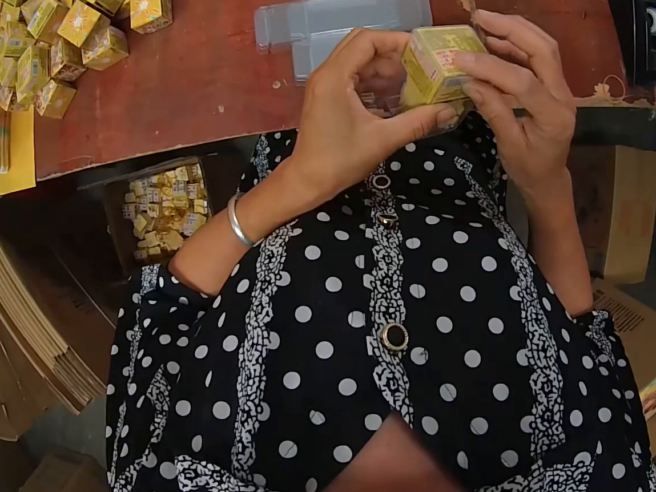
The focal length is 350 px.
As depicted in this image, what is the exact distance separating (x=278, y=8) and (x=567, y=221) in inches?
14.89

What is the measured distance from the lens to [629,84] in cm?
32.9

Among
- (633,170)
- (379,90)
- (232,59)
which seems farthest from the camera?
(633,170)

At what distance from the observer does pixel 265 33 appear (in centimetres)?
33.9

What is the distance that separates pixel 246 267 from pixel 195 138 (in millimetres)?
214

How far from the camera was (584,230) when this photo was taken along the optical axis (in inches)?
32.94

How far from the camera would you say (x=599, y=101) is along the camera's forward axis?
348 mm

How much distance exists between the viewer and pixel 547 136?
0.197 meters

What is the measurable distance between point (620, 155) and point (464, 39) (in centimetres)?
86.8

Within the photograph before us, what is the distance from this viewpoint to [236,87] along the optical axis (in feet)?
1.206

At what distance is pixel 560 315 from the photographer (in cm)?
21.4

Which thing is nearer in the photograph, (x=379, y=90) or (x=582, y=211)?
(x=379, y=90)

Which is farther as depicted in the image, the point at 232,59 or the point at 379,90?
the point at 232,59

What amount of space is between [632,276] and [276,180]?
1.114 meters

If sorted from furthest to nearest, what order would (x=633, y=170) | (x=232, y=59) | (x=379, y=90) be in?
(x=633, y=170) > (x=232, y=59) > (x=379, y=90)

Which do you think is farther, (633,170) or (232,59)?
(633,170)

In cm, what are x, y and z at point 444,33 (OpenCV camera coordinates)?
(7.9, -14.7, 20.4)

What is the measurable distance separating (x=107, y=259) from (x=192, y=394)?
78.1cm

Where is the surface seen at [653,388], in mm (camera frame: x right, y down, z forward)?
(812, 419, 566)

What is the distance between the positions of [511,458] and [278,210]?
240 mm

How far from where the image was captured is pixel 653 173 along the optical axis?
698mm

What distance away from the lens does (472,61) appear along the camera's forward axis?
0.188 m

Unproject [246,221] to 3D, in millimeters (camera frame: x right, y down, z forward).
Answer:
(-69, -20, 293)
